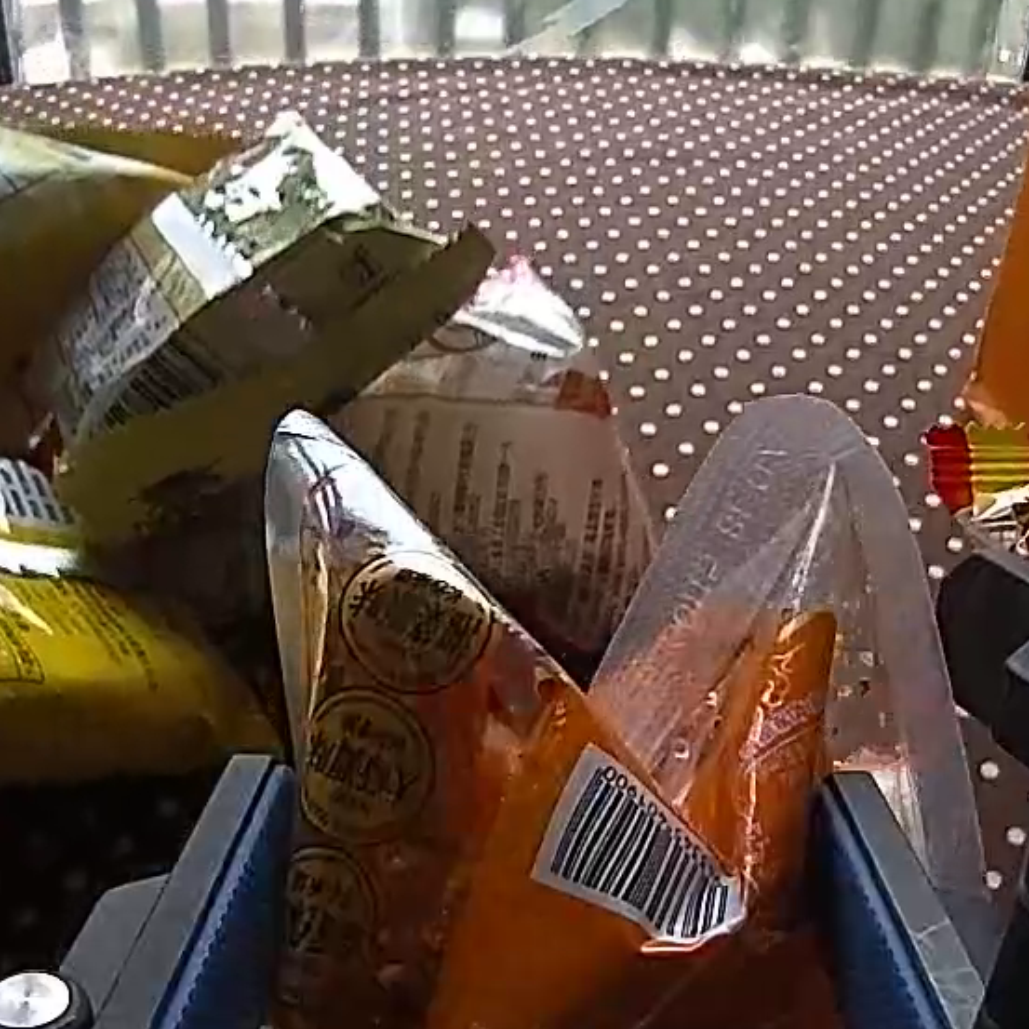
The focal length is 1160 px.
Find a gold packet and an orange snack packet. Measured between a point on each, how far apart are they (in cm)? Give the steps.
Gold packet: pixel (272, 281), depth ≈ 22.0 cm
Orange snack packet: pixel (531, 936), depth ≈ 10.2 cm
Offset in the image plane ≈ 9.7 cm
Depth offset = 22.0 − 10.2 = 11.8 cm
Distance = √(offset in the image plane² + depth offset²) = √(9.7² + 11.8²) = 15.3 cm
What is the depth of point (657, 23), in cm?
71.8
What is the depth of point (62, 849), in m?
0.194
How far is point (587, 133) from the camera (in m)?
0.440
